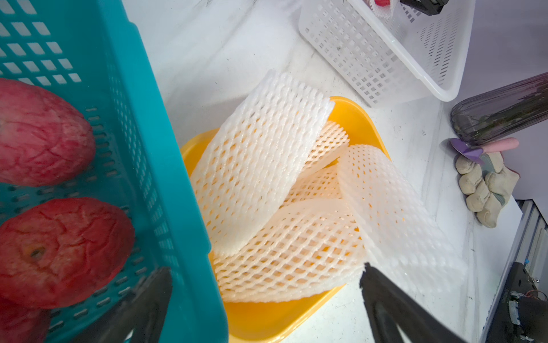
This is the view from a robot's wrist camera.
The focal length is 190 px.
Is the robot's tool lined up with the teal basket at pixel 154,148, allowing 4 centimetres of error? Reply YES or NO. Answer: NO
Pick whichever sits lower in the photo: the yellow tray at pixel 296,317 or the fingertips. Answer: The yellow tray at pixel 296,317 is lower in the photo.
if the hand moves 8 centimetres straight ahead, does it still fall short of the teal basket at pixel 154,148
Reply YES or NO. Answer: NO
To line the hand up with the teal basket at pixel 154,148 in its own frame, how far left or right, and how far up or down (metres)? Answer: Go 0.064 metres left and 0.049 metres up.
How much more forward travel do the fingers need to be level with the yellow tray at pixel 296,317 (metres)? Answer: 0.024 metres ahead.
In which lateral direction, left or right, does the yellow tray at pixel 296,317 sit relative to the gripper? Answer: Right, I think.
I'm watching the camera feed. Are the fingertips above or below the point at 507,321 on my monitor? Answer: In the shot, the fingertips are above the point at 507,321.
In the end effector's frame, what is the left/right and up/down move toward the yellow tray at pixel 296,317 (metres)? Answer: Shift 0.021 metres right and 0.080 metres down.
